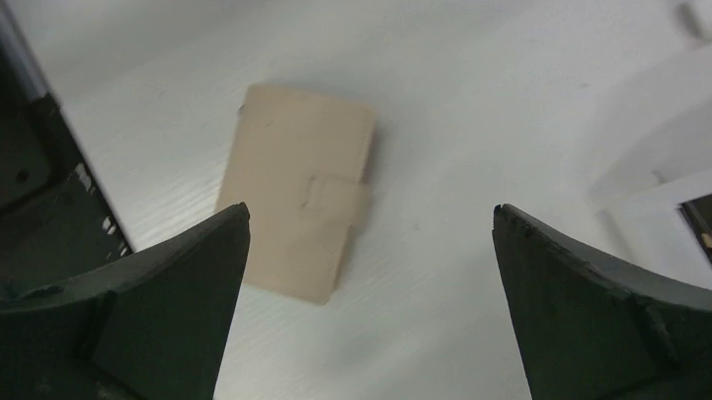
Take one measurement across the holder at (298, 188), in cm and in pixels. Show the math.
Real size ≈ 10.4 cm
Edges: (271, 290), (320, 93)
Apparent size = √((320 − 271)² + (290 − 93)²) = 203 px
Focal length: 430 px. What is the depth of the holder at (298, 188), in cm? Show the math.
Distance from the camera = focal length × real size / apparent size = 430 × 10.4 / 203 = 22.0 cm
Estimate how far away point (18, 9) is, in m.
0.255
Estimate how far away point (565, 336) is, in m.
0.093
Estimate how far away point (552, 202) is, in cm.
25.4
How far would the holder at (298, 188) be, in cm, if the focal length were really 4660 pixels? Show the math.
Distance from the camera = focal length × real size / apparent size = 4660 × 10.4 / 203 = 238.7 cm
